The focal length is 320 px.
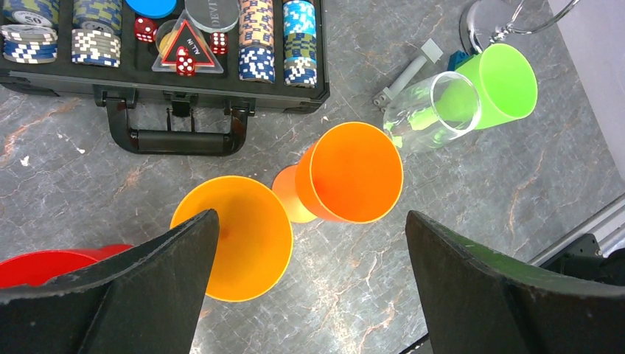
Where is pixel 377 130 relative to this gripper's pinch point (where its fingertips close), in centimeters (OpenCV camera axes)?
(5.2, -5.8, 11.8)

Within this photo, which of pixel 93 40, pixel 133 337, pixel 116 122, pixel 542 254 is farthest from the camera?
pixel 542 254

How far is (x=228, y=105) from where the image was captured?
34.9 centimetres

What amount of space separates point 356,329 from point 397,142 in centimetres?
24.4

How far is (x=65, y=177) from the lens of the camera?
32.5 cm

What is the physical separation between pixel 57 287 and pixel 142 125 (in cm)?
33.3

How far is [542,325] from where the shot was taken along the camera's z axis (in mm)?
61

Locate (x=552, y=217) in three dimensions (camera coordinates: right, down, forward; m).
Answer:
(0.419, 0.069, 0.563)

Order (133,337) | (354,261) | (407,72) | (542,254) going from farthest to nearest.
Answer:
(542,254) → (407,72) → (354,261) → (133,337)

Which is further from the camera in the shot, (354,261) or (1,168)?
(354,261)

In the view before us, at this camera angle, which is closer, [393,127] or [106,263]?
[106,263]

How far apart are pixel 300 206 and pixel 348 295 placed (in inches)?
5.21

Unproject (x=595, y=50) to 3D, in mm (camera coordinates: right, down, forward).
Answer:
(571, -262, 649)

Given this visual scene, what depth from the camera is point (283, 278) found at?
386mm

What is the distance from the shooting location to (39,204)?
0.314 metres

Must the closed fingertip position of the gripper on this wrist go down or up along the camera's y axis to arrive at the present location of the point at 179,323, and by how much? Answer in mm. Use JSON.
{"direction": "down", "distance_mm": 30}

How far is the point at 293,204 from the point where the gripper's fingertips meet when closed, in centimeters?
25.1

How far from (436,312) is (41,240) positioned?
0.371 meters

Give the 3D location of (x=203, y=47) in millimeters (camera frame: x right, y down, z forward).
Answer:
(-122, -140, 339)

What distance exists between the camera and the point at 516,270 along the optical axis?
80 millimetres

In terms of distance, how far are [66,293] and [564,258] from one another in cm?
68.0

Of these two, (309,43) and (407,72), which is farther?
(407,72)

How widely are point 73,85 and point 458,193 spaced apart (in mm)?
507

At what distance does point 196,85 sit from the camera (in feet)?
1.089

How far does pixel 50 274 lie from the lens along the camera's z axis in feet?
0.618

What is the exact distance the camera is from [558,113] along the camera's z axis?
0.614 meters

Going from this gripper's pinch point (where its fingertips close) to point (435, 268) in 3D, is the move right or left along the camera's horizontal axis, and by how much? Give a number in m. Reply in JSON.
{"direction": "right", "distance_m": 0.044}
